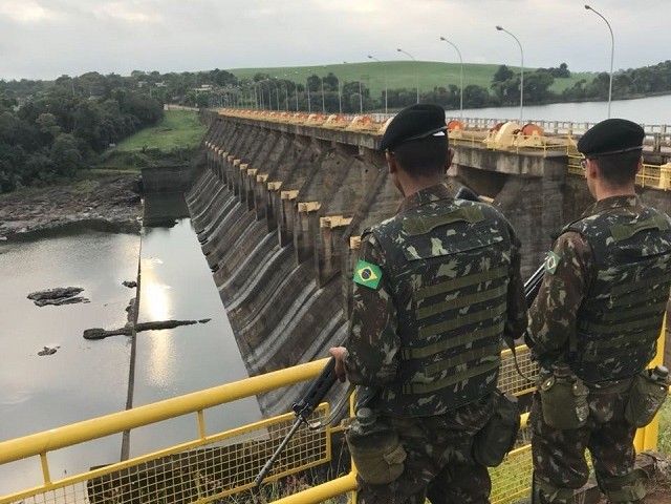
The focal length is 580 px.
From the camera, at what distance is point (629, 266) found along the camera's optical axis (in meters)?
2.98

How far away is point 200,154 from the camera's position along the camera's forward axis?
71.3 m

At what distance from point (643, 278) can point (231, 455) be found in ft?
8.61

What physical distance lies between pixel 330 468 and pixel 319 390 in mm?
1416

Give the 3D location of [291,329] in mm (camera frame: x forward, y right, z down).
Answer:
(21438, -1606, 2845)

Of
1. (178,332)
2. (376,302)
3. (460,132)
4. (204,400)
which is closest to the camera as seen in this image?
(376,302)

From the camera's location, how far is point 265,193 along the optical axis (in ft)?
109

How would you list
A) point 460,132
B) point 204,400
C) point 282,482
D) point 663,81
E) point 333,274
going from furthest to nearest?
point 663,81
point 333,274
point 460,132
point 282,482
point 204,400

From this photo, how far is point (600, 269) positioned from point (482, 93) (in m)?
80.4

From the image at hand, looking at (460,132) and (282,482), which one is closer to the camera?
(282,482)

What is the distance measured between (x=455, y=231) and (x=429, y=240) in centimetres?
15

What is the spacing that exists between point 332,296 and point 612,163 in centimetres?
1785

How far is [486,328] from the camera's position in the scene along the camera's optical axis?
2.60 metres

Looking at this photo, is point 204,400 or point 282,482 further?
point 282,482

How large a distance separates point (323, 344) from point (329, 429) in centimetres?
1559

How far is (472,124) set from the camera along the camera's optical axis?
26.4 m

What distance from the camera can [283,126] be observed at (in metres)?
38.6

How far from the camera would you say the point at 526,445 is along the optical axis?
14.3ft

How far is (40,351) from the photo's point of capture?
27922mm

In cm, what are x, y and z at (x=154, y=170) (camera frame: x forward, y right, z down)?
(6800, -2118, -952)

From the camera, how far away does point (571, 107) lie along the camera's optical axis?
70.4 metres

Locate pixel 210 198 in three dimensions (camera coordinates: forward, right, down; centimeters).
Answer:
(5356, -1156, -488)

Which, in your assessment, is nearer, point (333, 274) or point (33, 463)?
point (33, 463)
